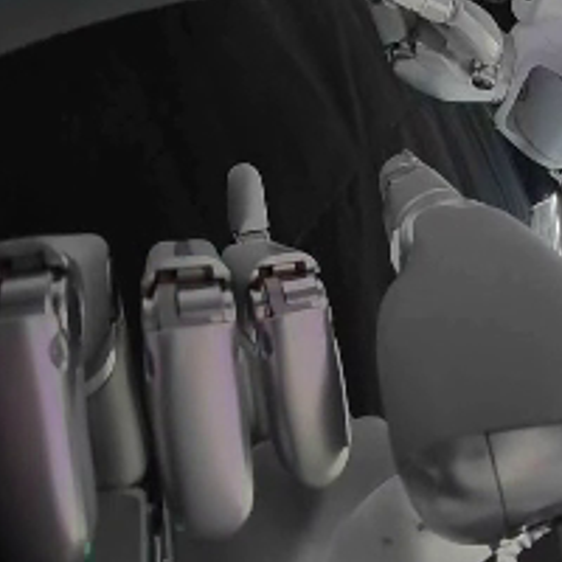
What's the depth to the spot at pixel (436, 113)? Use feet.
4.9 feet.
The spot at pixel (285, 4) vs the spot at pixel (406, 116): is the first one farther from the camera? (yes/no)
No.
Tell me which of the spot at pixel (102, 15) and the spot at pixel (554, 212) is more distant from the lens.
The spot at pixel (554, 212).
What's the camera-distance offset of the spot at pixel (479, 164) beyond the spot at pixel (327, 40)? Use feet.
3.0 feet.
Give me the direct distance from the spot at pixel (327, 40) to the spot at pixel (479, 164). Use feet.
4.4 feet.
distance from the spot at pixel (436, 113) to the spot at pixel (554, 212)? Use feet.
5.2 feet.
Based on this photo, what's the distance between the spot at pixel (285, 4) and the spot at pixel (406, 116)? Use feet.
2.2 feet.
